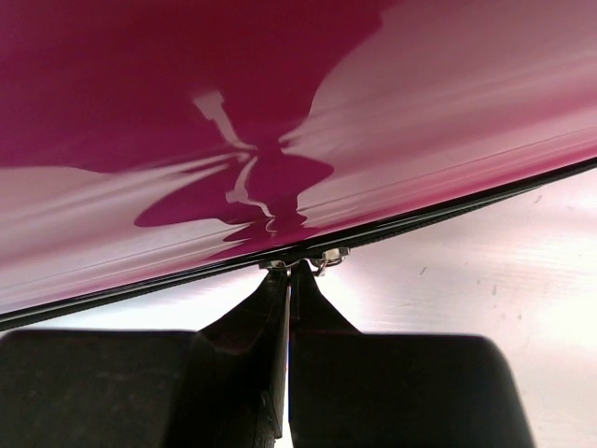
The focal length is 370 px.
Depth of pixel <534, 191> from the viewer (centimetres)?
Estimated at 23.6 cm.
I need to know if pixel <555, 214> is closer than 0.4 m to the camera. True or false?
True.
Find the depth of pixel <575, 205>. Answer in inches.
Roughly 9.2 in from the viewpoint.
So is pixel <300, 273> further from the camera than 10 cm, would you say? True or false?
True.
